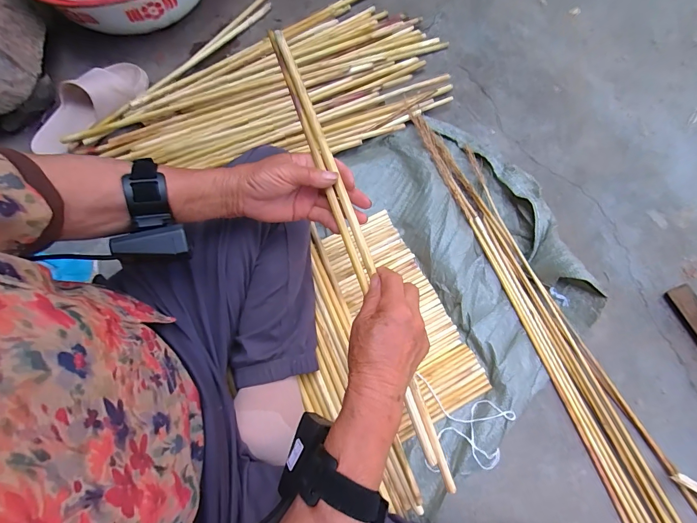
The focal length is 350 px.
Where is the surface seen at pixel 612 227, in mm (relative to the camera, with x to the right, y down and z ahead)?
(443, -57, 589)

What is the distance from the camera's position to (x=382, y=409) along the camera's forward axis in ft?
0.95

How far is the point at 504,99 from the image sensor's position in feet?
2.26

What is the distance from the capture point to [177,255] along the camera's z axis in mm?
347

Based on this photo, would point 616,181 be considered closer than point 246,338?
No

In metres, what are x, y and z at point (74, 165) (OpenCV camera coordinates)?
(-0.246, -0.086, 0.315)

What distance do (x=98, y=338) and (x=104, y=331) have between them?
0.067ft

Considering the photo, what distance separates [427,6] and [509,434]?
0.84 meters

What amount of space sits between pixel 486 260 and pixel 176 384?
18.51 inches

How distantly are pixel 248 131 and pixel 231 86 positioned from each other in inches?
4.22

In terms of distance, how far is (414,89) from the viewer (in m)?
0.66

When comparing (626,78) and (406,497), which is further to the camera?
(626,78)

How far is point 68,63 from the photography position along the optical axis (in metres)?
0.80

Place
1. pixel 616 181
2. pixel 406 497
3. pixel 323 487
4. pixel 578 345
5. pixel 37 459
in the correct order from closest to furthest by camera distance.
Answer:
pixel 37 459 < pixel 323 487 < pixel 406 497 < pixel 578 345 < pixel 616 181

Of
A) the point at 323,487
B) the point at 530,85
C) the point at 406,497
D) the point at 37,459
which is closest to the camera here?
the point at 37,459

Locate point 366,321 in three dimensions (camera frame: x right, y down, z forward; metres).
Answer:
(0.017, 0.054, 0.315)

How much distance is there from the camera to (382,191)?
0.61 metres

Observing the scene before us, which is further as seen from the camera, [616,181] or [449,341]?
[616,181]

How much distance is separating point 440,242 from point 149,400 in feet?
1.41

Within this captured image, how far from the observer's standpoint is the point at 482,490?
46.6 centimetres

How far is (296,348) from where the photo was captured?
1.517 ft

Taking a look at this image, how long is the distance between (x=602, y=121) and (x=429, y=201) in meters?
0.39

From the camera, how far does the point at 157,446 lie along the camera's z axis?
0.25m
